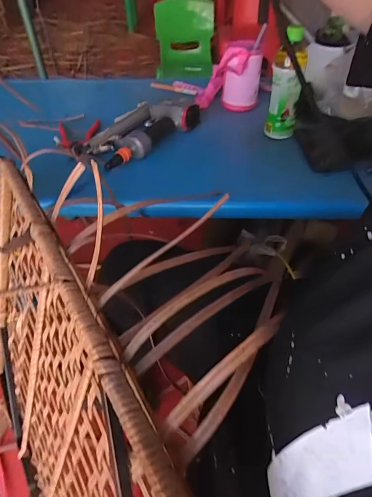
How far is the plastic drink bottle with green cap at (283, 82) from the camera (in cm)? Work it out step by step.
Endpoints: (296, 24), (275, 139)
Real size ≈ 25.1 cm
Apparent size = sqrt((296 - 275)^2 + (139 - 24)^2) = 117 px
Focal length ≈ 330 px
Distance from the camera = focal length * real size / apparent size = 330 * 25.1 / 117 = 70.8 cm
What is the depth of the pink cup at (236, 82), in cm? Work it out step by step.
Endpoints: (246, 41), (237, 111)
Real size ≈ 17.8 cm
Apparent size = sqrt((246 - 237)^2 + (111 - 41)^2) = 71 px
Distance from the camera = focal length * real size / apparent size = 330 * 17.8 / 71 = 82.7 cm
